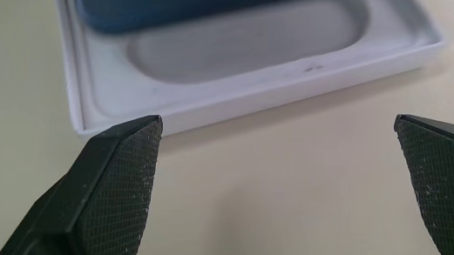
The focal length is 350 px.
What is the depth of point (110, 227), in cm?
6.5
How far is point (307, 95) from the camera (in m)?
0.181
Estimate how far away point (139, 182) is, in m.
0.082
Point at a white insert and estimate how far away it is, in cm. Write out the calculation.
Pixel: (213, 69)
Edges: (64, 55), (435, 55)
Size in the image = 435 - 64 = 371 px
Actual size ≈ 20.7 cm
Depth = focal length * actual size / size in the image = 350 * 20.7 / 371 = 19.5 cm
